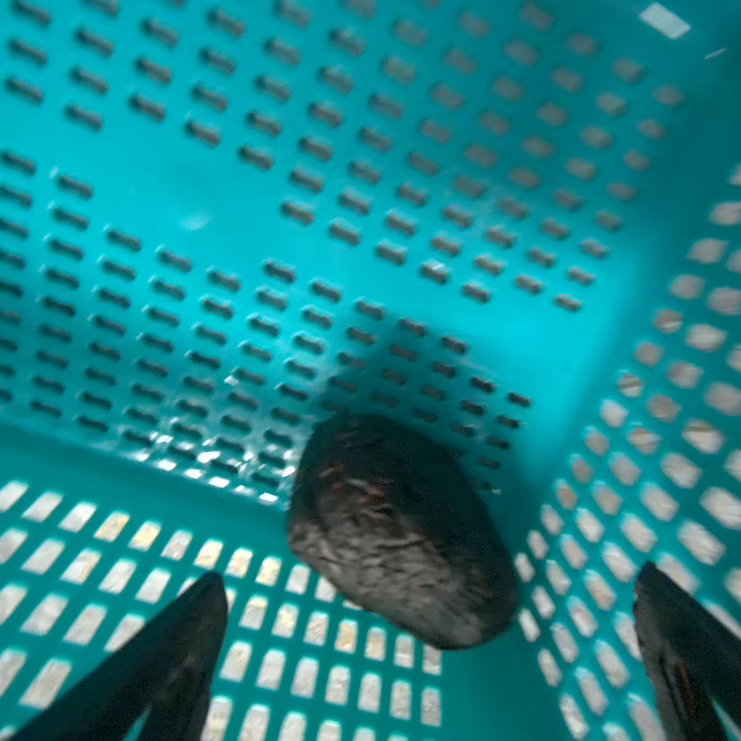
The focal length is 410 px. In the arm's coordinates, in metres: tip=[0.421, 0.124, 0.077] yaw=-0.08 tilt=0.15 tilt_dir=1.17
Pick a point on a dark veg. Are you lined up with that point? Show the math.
Dark veg: at (399, 526)
Where the gripper would land: (424, 520)
Error right in the picture: about -0.007 m
Error up in the picture: about -0.001 m
Picture right, in the arm's axes = (cos(yaw), sin(yaw)) = (cos(-0.08), sin(-0.08)) = (0.997, -0.080)
Picture up, in the arm's axes = (-sin(yaw), cos(yaw)) = (0.080, 0.997)
Move = error right * picture right + error up * picture up = -0.007 * (0.997, -0.080) + (-0.001) * (0.080, 0.997) = (-0.007, 0.000) m
Target = tip + move = (0.421, 0.124) + (-0.007, 0.000) = (0.414, 0.124) m
Distance to move = sqrt((-0.007)^2 + 0.000^2) = 0.007 m
Lined up (within 0.02 m)? 0.007 < 0.02, so yes
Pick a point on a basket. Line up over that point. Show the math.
Basket: at (244, 192)
Where the gripper would land: (424, 520)
Error right in the picture: about -0.052 m
Error up in the picture: about 0.083 m
Picture right, in the arm's axes = (cos(yaw), sin(yaw)) = (cos(-0.08), sin(-0.08)) = (0.997, -0.080)
Picture up, in the arm's axes = (-sin(yaw), cos(yaw)) = (0.080, 0.997)
Move = error right * picture right + error up * picture up = -0.052 * (0.997, -0.080) + 0.083 * (0.080, 0.997) = (-0.045, 0.087) m
Target = tip + move = (0.421, 0.124) + (-0.045, 0.087) = (0.376, 0.211) m
Distance to move = sqrt((-0.045)^2 + 0.087^2) = 0.098 m
Lined up already (within 0.02 m)? 0.098 >= 0.02, so no
